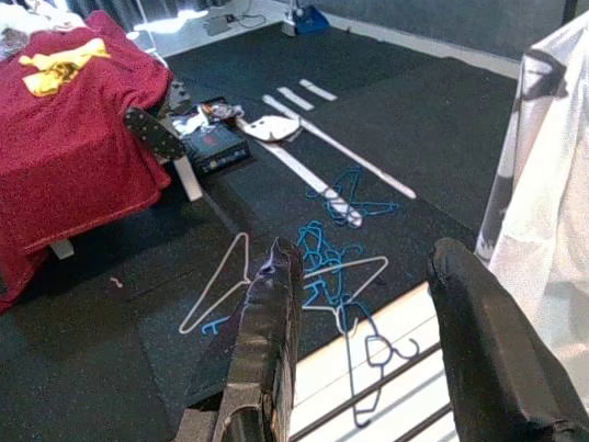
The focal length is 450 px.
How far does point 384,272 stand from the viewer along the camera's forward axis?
1.09 m

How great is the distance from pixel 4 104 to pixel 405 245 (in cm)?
105.9

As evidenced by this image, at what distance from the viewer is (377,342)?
3.141ft

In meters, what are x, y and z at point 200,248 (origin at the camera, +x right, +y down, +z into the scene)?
(-0.261, 0.078, 1.268)

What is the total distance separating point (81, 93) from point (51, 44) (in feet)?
0.92

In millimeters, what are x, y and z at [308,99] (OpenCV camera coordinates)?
(63, -508, 1873)

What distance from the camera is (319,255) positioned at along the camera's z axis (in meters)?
1.17

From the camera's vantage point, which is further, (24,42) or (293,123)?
(293,123)

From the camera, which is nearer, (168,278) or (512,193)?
(512,193)

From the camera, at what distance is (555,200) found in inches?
16.21

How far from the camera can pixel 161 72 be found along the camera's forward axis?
1273mm

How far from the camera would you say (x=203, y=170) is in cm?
152.6

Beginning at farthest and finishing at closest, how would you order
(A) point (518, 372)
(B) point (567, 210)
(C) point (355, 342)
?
1. (C) point (355, 342)
2. (B) point (567, 210)
3. (A) point (518, 372)

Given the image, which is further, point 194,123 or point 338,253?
point 194,123

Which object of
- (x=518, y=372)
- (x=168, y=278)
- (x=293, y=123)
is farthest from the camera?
(x=293, y=123)

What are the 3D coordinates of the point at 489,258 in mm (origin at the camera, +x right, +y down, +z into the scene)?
(229, 44, 511)

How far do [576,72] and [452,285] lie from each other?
36.3 centimetres

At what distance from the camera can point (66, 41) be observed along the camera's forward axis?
1.30 m

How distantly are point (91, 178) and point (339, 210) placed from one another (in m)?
0.65

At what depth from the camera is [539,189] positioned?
0.41 m

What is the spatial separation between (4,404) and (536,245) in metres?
1.08

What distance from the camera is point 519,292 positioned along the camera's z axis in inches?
18.70

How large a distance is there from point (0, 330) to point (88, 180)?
0.44 m
